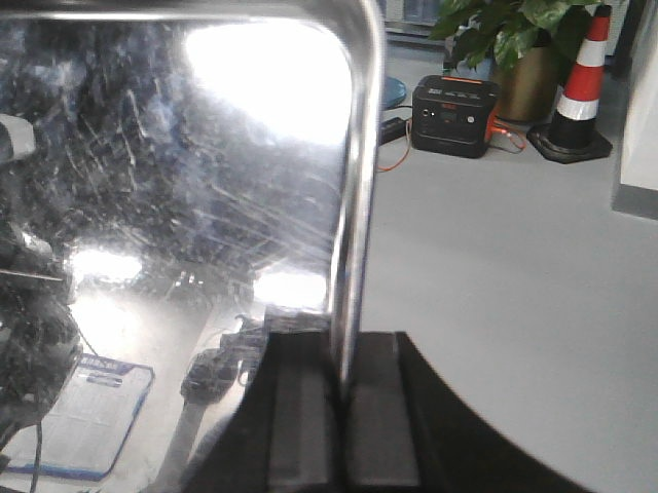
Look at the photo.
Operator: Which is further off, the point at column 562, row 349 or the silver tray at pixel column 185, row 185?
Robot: The point at column 562, row 349.
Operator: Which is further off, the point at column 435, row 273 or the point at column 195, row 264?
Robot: The point at column 435, row 273.
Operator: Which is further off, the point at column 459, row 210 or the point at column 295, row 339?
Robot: The point at column 459, row 210.
